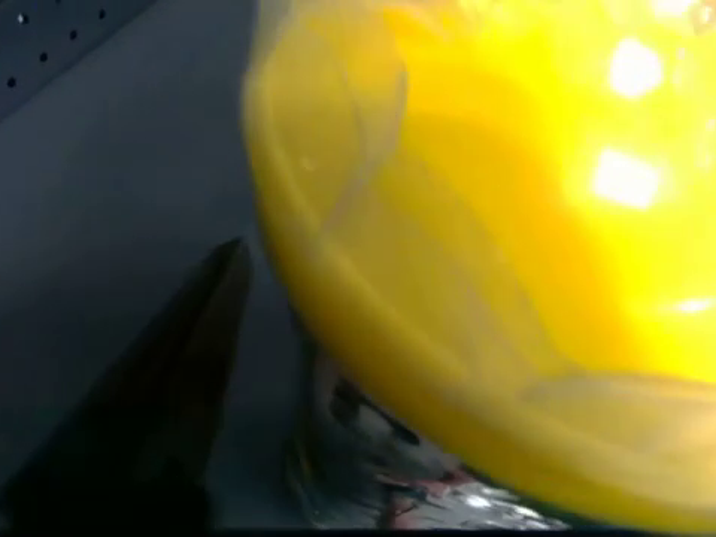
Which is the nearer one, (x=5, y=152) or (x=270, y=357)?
(x=270, y=357)

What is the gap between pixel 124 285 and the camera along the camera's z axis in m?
0.260

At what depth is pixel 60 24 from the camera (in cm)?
31.8

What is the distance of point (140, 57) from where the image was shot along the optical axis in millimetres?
351

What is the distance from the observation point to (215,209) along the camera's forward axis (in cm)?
28.8

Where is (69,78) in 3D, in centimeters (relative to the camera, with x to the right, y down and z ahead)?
(-18.5, -12.3, 32.9)

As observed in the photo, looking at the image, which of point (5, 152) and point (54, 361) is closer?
point (54, 361)

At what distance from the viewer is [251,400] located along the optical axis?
0.771ft

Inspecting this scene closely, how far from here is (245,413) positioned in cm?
23.2

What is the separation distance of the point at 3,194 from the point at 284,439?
204mm

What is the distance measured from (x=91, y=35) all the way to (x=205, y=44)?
0.233 feet

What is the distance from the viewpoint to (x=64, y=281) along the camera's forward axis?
25.8cm

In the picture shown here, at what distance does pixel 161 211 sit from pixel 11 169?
0.282 ft

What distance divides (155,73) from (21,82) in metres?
0.076

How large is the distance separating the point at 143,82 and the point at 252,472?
0.863ft

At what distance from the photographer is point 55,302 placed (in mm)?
253

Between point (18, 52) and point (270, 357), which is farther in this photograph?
point (18, 52)

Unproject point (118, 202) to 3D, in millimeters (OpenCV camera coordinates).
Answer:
(-134, -37, 285)

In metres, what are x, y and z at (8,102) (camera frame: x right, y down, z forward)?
(-0.206, -0.098, 0.305)

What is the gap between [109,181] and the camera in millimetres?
292

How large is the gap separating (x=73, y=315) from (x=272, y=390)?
105 millimetres
